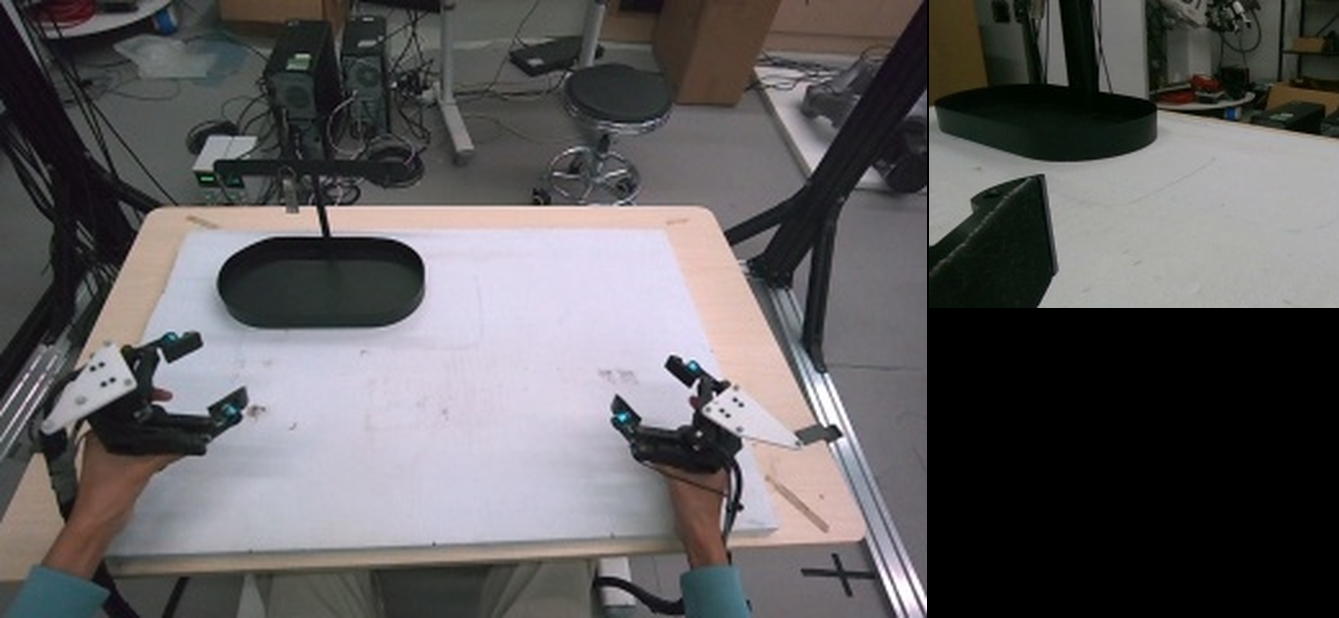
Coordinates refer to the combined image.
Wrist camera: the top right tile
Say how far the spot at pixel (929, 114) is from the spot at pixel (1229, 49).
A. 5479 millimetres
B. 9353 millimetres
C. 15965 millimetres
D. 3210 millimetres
D. 3210 millimetres
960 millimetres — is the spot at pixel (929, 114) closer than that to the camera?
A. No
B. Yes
B. Yes
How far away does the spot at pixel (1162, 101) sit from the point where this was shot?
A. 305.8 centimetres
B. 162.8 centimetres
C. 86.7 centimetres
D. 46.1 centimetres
A. 305.8 centimetres
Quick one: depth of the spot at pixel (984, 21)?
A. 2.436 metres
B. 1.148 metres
A. 2.436 metres
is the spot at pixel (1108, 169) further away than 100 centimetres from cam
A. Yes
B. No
B. No
